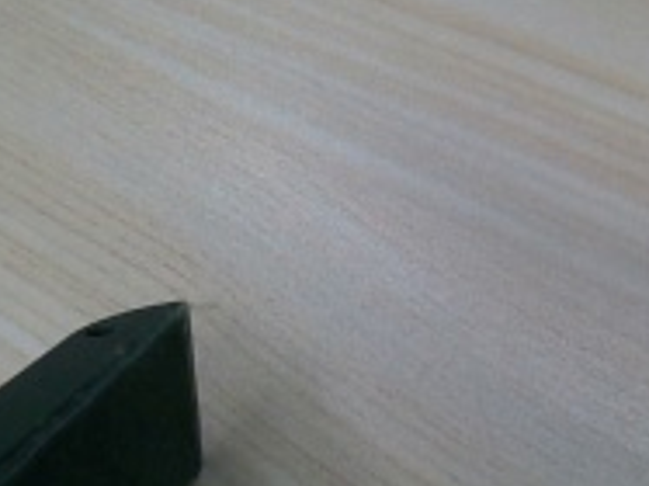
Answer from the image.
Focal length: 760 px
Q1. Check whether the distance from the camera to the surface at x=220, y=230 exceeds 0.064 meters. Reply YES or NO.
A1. YES

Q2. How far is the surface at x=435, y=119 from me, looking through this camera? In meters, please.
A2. roughly 0.126 meters

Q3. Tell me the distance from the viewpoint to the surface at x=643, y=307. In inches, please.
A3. roughly 4.1 inches

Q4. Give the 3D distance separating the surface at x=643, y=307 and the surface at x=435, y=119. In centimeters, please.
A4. roughly 4.7 centimeters

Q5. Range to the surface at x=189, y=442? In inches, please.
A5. roughly 3.5 inches

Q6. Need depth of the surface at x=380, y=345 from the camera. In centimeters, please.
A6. roughly 10.8 centimeters

